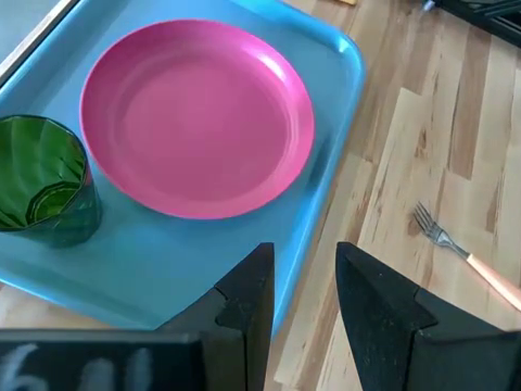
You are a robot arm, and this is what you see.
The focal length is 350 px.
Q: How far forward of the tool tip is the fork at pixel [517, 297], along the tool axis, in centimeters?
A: Approximately 27.2 cm.
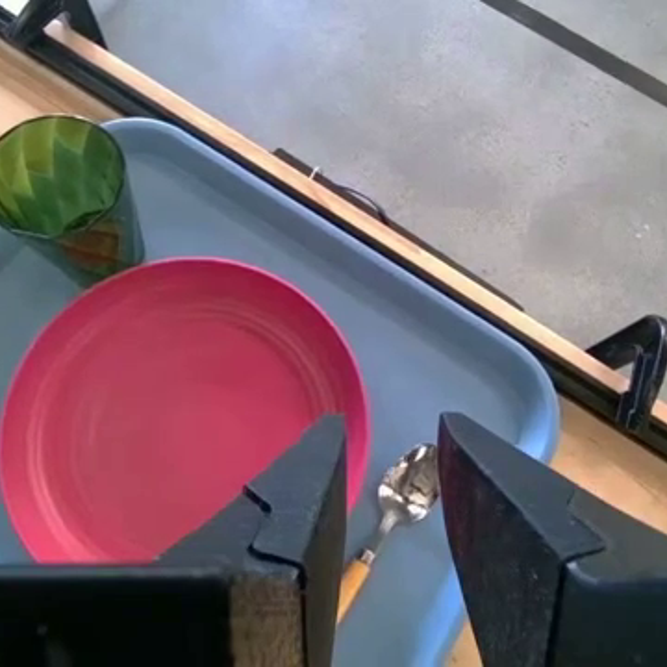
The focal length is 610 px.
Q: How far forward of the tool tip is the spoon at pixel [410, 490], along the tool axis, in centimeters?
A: Approximately 26.9 cm.
